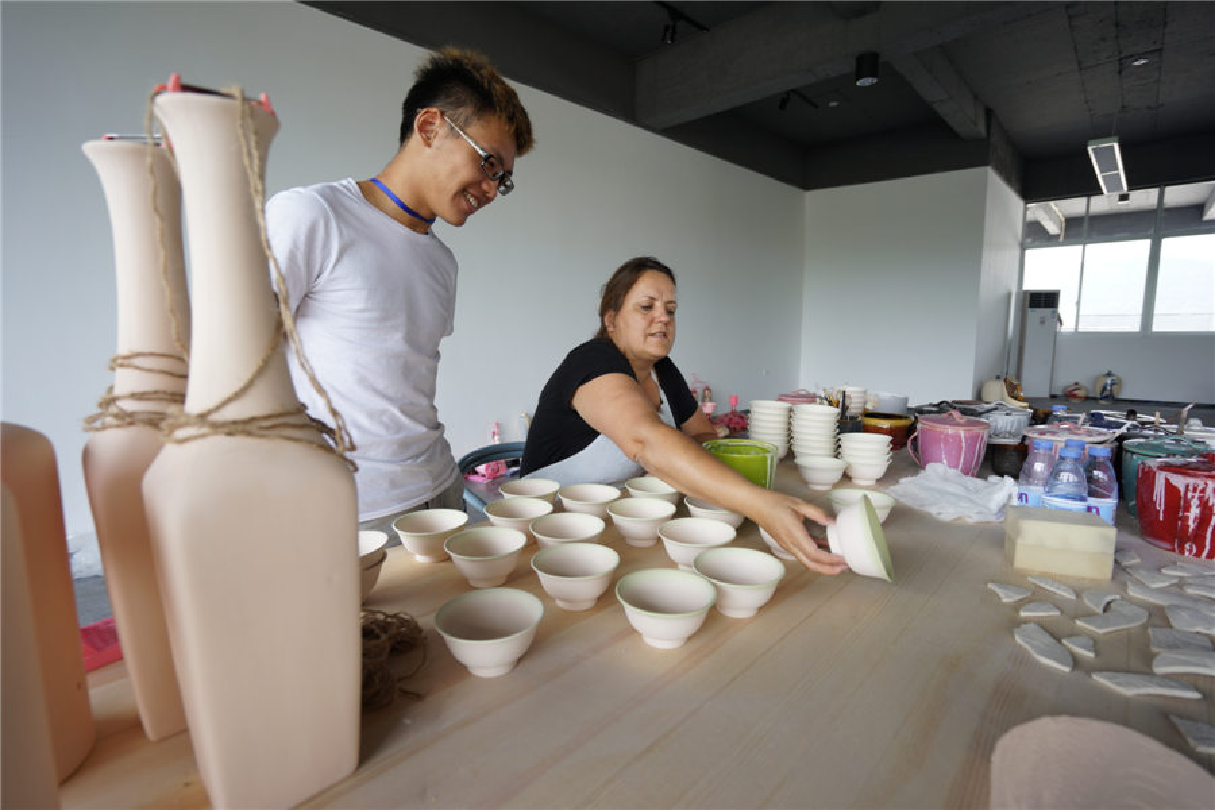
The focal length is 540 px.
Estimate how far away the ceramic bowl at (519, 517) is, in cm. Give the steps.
Edges: (492, 500), (549, 514)
Physical span ~ 10.8 cm
Span in pixels = sqrt((549 - 492)**2 + (514 - 500)**2) = 59 px
Distance from the camera = focal length * physical span / span in pixels = 540 * 10.8 / 59 = 98.8 cm
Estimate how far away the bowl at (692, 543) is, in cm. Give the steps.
Edges: (658, 535), (736, 535)
Physical span ~ 12.6 cm
Span in pixels = 736 - 658 = 78 px
Distance from the camera = focal length * physical span / span in pixels = 540 * 12.6 / 78 = 87.2 cm
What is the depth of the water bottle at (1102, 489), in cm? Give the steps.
Edges: (1105, 444), (1111, 524)
Physical span ~ 14.0 cm
Span in pixels = sqrt((1111 - 1105)**2 + (524 - 444)**2) = 80 px
Distance from the camera = focal length * physical span / span in pixels = 540 * 14.0 / 80 = 94.5 cm
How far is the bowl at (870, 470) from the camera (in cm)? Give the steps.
Edges: (844, 460), (891, 460)
Physical span ~ 11.7 cm
Span in pixels = 891 - 844 = 47 px
Distance from the camera = focal length * physical span / span in pixels = 540 * 11.7 / 47 = 134.4 cm
